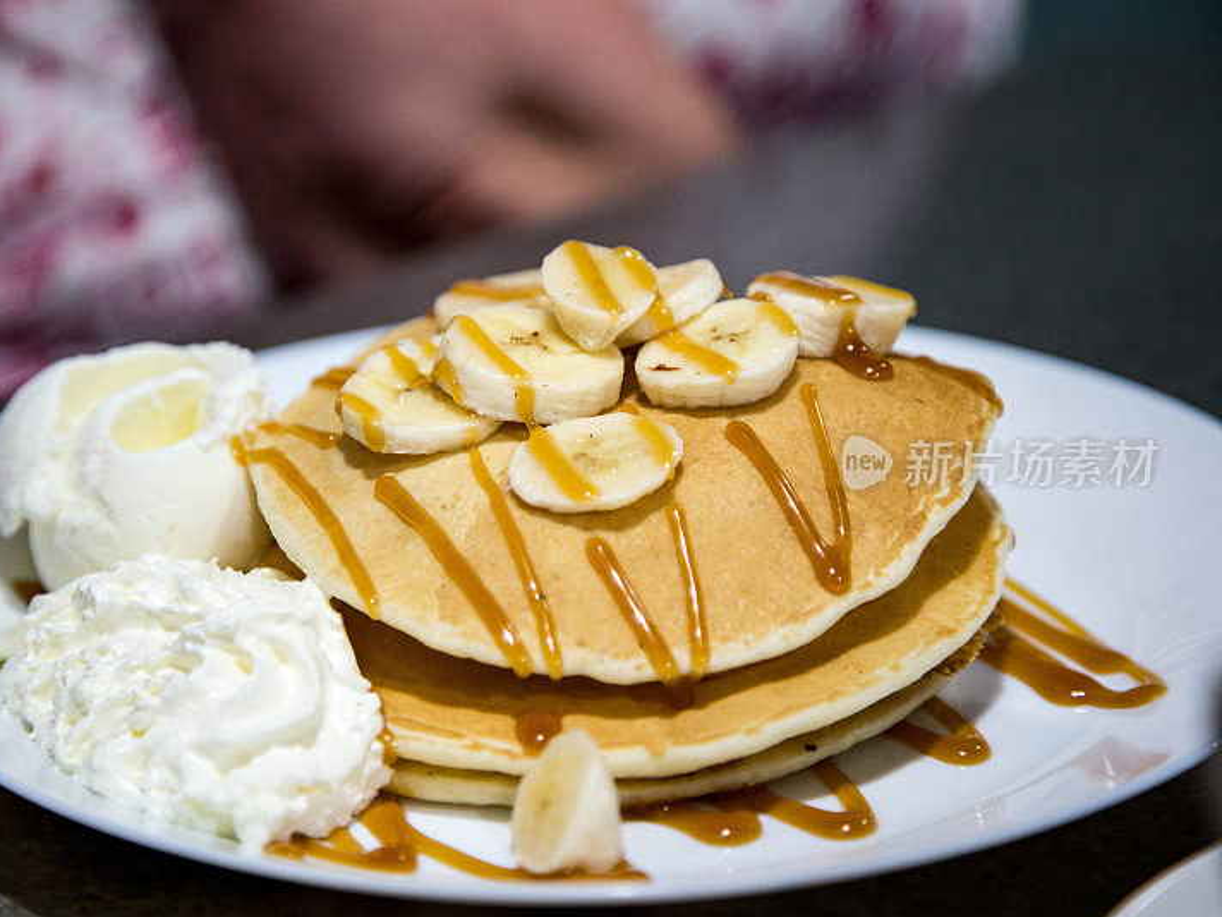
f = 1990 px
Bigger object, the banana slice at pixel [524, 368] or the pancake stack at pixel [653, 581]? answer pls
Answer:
The pancake stack
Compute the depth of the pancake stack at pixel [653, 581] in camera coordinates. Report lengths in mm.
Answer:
369 millimetres
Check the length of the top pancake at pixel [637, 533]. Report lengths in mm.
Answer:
130 millimetres
